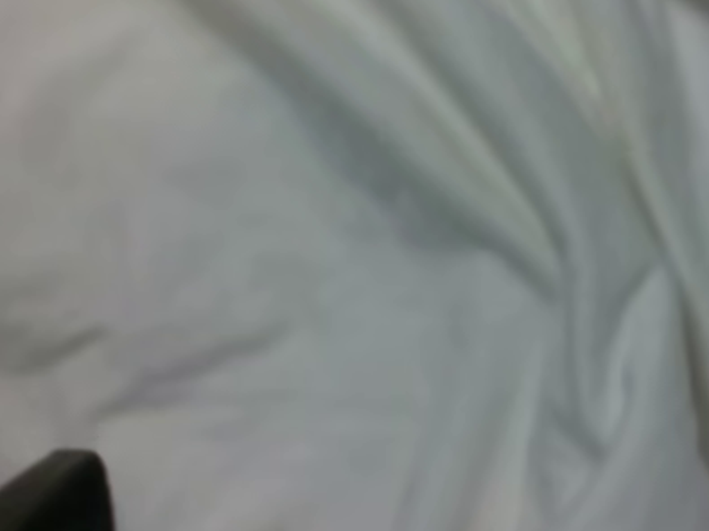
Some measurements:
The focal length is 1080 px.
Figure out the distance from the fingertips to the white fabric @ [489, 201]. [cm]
16.3cm.
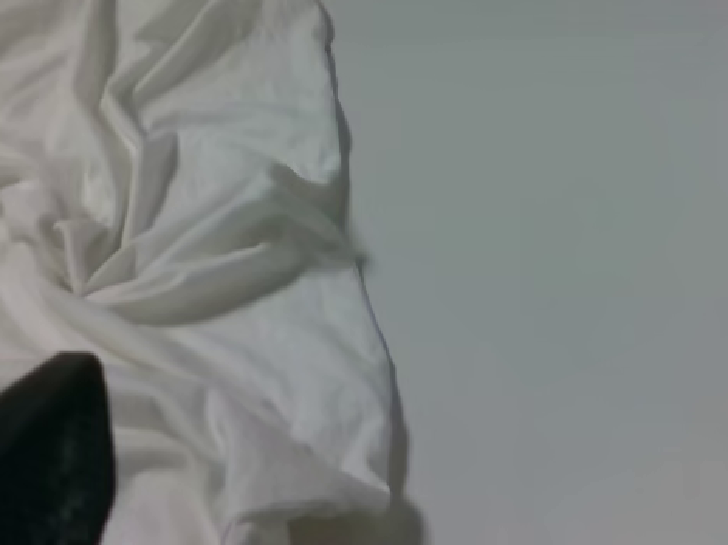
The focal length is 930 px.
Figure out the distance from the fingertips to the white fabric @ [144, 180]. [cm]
38.7cm.
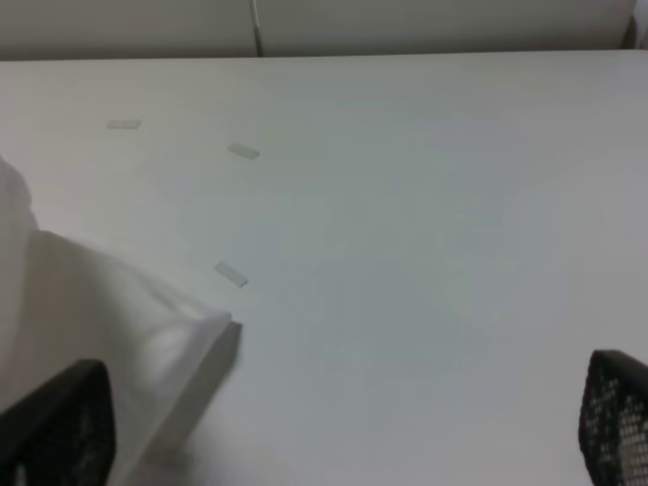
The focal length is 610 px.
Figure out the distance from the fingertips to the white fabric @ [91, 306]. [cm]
30.9cm.
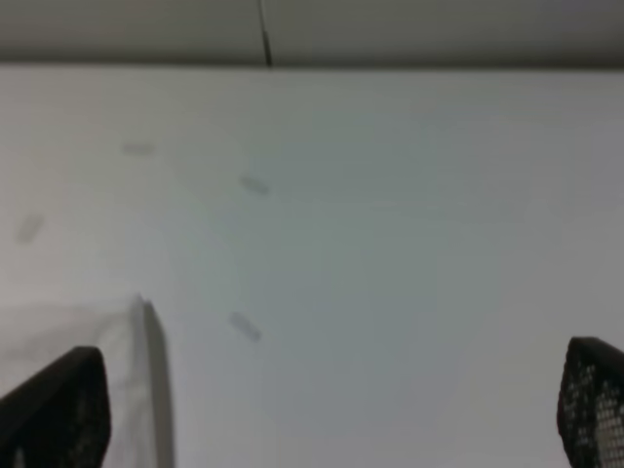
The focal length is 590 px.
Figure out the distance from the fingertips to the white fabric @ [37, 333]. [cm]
36.2cm.
